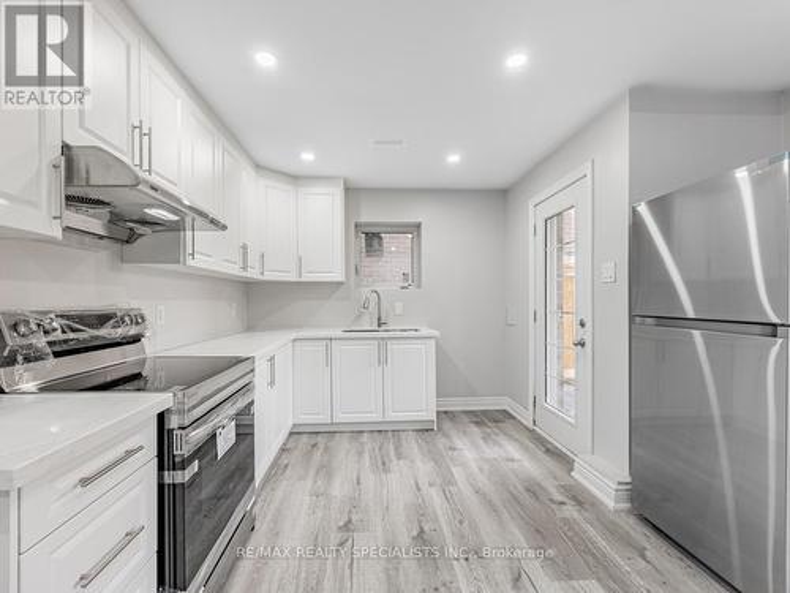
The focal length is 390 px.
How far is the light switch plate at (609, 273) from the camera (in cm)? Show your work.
Endpoints: (608, 260), (608, 284)
Actual size ≈ 14.9 cm
Size in the image = 284 - 260 = 24 px
Distance = focal length × actual size / size in the image = 390 × 14.9 / 24 = 242.1 cm
